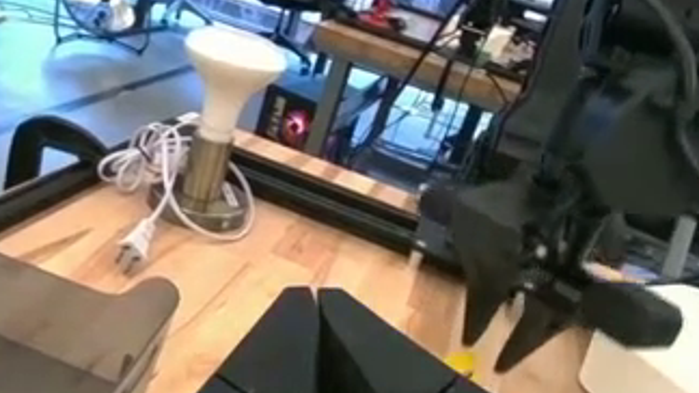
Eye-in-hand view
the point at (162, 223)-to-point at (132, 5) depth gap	3.852m
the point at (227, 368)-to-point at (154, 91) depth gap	3.716m
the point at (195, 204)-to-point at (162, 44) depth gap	4.034m
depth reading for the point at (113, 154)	0.658m
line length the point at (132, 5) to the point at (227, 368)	4.808m
